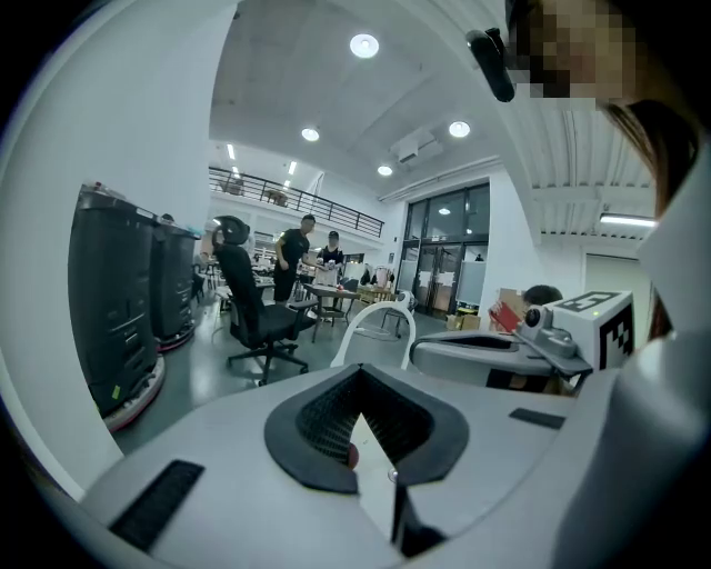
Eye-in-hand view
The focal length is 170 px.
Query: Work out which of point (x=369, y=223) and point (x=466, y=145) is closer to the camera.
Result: point (x=466, y=145)
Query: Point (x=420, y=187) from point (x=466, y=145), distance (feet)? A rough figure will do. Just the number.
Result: 7
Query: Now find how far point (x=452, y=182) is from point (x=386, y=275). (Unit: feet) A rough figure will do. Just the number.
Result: 13
